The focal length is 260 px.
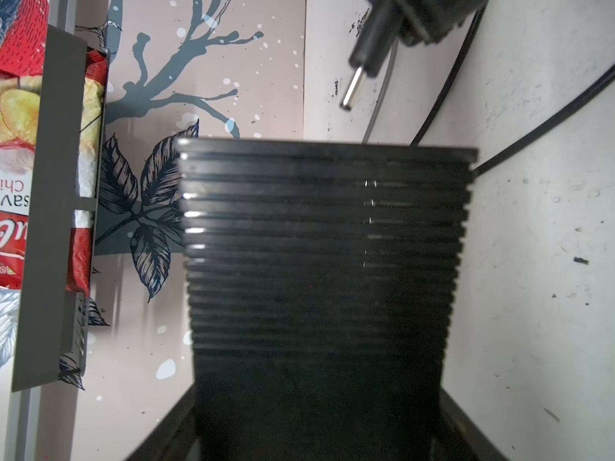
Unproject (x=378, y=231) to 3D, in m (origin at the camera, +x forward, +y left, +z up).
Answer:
(0.059, -0.016, 0.000)

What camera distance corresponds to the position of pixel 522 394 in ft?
0.56

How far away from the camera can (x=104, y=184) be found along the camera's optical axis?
468 mm

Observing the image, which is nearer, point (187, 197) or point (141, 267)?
point (187, 197)

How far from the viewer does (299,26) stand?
61.0 cm

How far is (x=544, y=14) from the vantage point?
0.17 meters

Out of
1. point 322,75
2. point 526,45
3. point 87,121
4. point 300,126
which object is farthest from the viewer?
point 300,126

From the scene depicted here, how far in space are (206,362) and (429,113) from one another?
0.27 m

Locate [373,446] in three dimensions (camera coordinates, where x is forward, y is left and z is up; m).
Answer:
(0.071, -0.018, -0.055)

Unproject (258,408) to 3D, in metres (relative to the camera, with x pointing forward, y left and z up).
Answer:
(0.069, 0.013, -0.043)

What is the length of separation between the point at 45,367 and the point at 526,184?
495mm

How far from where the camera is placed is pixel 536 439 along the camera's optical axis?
163 millimetres

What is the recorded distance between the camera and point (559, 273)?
0.510 feet

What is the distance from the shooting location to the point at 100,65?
0.33 m

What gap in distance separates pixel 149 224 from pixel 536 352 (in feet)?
1.82

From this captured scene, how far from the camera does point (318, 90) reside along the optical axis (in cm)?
48.8

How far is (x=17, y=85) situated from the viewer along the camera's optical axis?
1.074 feet

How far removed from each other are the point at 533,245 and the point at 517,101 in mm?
96

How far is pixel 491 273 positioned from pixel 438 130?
12.8 cm

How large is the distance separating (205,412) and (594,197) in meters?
0.21

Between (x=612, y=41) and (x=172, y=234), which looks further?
(x=172, y=234)

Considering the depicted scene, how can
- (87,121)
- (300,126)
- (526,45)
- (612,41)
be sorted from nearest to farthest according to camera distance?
(612,41)
(526,45)
(87,121)
(300,126)

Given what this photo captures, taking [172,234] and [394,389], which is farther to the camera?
[172,234]
